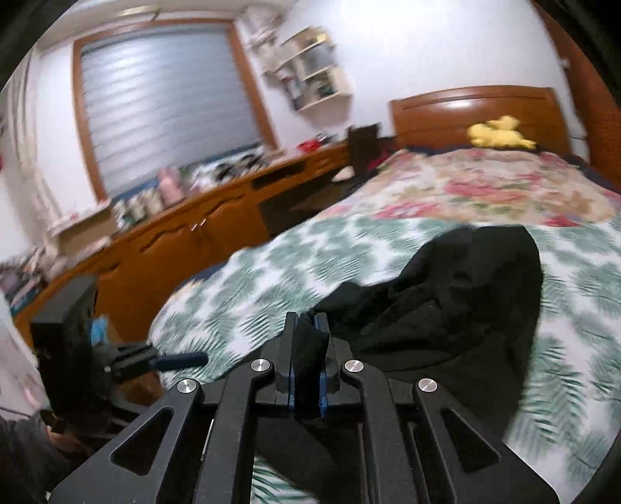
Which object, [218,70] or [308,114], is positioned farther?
[308,114]

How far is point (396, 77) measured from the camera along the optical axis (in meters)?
1.468

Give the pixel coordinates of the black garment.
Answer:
[466, 279]

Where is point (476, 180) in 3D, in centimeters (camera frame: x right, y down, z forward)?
(78.9, -35.0, 84.6)

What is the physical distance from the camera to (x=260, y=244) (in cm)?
142.8

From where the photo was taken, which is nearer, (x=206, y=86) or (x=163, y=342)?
(x=163, y=342)

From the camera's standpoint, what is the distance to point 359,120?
6.310 feet

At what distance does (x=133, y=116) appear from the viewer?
3.702 feet

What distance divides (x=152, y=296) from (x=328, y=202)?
113.0cm

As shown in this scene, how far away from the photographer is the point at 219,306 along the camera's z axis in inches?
19.17

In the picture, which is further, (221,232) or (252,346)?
(221,232)

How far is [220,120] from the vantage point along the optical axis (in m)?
1.616

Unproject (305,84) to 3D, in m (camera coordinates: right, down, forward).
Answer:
(0.012, -1.624, 1.822)

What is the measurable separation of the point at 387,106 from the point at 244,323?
207.2cm

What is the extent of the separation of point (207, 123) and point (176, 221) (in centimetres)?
100.3

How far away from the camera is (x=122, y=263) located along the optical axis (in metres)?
0.880

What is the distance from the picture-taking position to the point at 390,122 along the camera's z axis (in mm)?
1746

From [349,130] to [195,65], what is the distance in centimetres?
143.1
